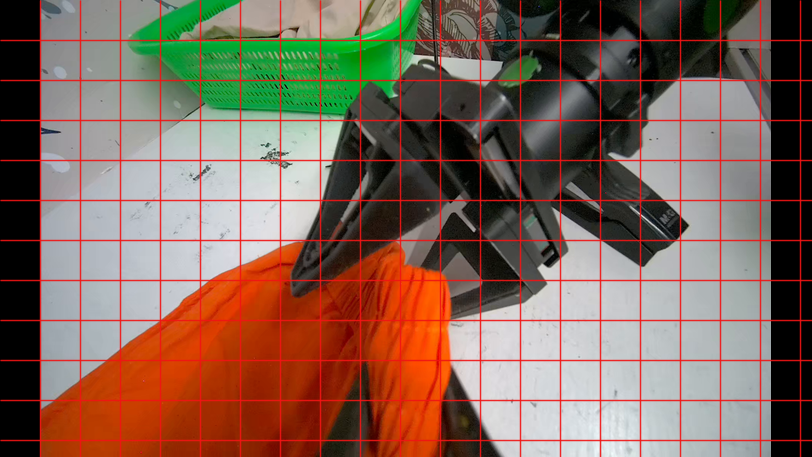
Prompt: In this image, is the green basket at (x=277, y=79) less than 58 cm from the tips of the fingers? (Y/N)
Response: Y.

